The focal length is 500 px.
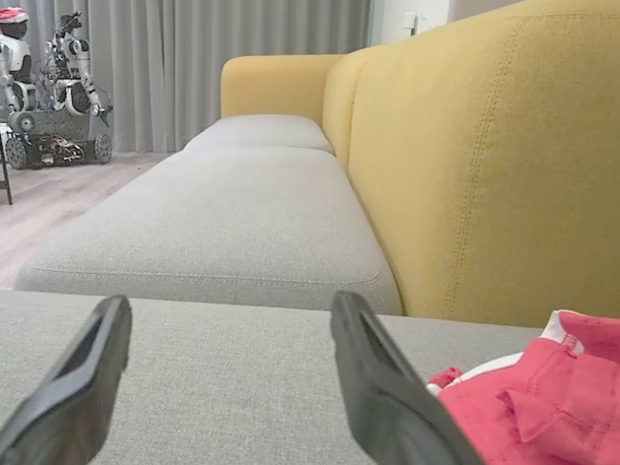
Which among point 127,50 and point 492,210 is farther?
point 127,50

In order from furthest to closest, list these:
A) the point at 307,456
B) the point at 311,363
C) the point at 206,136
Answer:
the point at 206,136
the point at 311,363
the point at 307,456

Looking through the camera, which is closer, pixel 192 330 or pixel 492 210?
pixel 192 330

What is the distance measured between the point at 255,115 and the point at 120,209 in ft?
6.645

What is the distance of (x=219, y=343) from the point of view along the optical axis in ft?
1.315

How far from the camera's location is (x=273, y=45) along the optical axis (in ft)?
12.155

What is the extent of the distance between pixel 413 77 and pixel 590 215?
1.221ft

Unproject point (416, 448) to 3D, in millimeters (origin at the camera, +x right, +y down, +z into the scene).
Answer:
(15, 31, 73)

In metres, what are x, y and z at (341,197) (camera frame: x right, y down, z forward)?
(0.061, -0.070, 1.059)

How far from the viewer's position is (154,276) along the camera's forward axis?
660 millimetres

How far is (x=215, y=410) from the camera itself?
1.028 ft

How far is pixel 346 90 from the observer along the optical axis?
183.2 centimetres

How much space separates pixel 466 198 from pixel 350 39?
3.376 meters

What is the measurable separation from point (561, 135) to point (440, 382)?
0.351 metres

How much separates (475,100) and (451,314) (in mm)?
250

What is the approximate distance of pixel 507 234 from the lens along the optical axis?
1.954 ft

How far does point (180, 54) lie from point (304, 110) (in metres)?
1.363

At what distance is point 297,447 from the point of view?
288mm

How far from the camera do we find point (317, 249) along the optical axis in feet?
2.418

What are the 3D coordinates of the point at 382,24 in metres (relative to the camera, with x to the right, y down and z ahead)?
(0.410, -1.223, 3.160)

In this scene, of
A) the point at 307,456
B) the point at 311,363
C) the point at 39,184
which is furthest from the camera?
the point at 39,184

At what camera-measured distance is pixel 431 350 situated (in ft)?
1.404

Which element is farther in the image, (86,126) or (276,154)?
(86,126)
